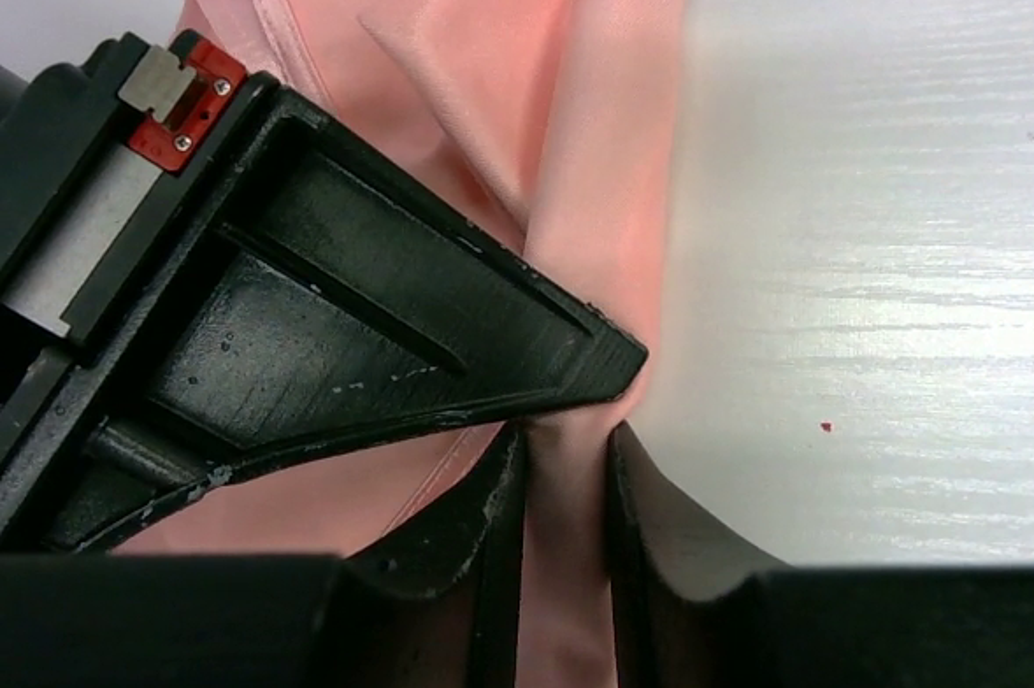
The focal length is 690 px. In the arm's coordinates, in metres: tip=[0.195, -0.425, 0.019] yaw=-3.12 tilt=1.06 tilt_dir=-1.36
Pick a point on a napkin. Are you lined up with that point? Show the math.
Napkin: pixel (588, 137)
Going straight down, the gripper lands at: (563, 436)
Gap right in the image ≈ 0.009 m
Gap up in the image ≈ 0.062 m
Image right, in the arm's axes = (cos(yaw), sin(yaw)) = (cos(-3.12), sin(-3.12)) = (-1.000, -0.022)
Image up, in the arm's axes = (-sin(yaw), cos(yaw)) = (0.022, -1.000)
Move = gap right · image right + gap up · image up = 0.009 · (-1.000, -0.022) + 0.062 · (0.022, -1.000) = (-0.008, -0.062) m
Target = tip + move = (0.195, -0.425) + (-0.008, -0.062) = (0.187, -0.487) m
Distance to move = √((-0.008)² + (-0.062)²) = 0.063 m
Lined up (within 0.02 m)? 0.063 ≥ 0.02, so no
